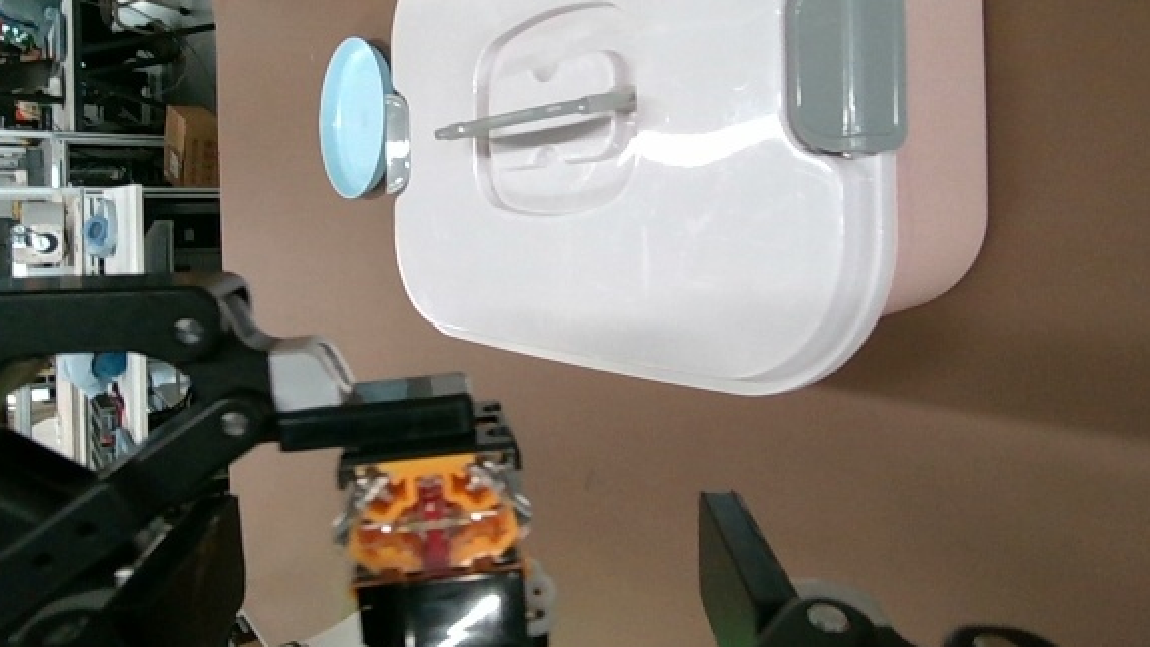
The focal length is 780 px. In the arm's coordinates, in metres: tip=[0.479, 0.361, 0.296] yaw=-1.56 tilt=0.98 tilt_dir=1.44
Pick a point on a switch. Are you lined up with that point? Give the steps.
Switch: at (433, 515)
Where the gripper would land if lowered vertically: (1062, 356)
Gap right in the image ≈ -0.022 m
Gap up in the image ≈ -0.009 m
Image right, in the arm's axes = (cos(yaw), sin(yaw)) = (cos(-1.56), sin(-1.56)) = (0.011, -1.000)
Image up, in the arm's axes = (-sin(yaw), cos(yaw)) = (1.000, 0.011)
Move = gap right × image right + gap up × image up = -0.022 × (0.011, -1.000) + (-0.009) × (1.000, 0.011) = (-0.009, 0.022) m
Goal = tip + move = (0.479, 0.361) + (-0.009, 0.022) = (0.470, 0.383) m
Distance to move = √((-0.009)² + 0.022²) = 0.024 m
Lined up (within 0.02 m)? 0.024 ≥ 0.02, so no
